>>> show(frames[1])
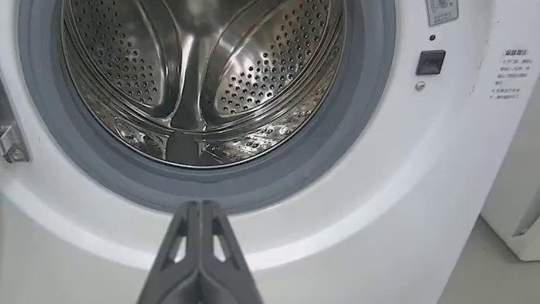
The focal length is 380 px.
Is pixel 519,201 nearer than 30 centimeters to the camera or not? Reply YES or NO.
NO

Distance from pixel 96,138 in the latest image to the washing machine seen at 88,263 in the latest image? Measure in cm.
The distance is about 15.5 centimeters.

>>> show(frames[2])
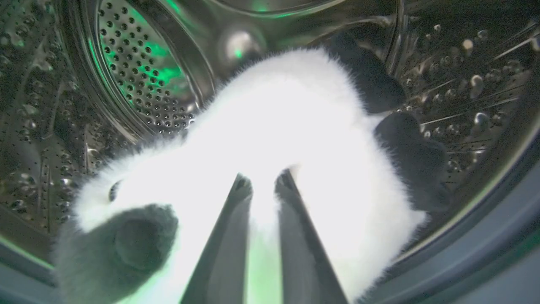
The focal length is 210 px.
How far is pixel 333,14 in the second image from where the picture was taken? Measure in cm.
Approximately 32.2 centimeters.

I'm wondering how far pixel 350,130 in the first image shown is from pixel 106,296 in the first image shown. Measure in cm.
They're about 36.7 centimeters apart.

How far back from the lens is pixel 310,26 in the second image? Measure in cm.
It's roughly 33.0 centimeters from the lens.

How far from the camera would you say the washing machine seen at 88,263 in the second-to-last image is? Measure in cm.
It's roughly 42.3 centimeters from the lens.

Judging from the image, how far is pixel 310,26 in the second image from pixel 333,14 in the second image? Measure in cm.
About 4.1 centimeters apart.

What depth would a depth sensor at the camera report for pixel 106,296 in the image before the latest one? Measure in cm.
Pixel 106,296 in the image before the latest one sits about 45.8 centimeters away.

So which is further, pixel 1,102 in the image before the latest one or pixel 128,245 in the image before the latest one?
My answer is pixel 128,245 in the image before the latest one.

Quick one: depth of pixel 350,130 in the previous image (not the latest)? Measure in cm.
That's 40.7 centimeters.

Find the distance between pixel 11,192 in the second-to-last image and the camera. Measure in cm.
36.6 centimeters.

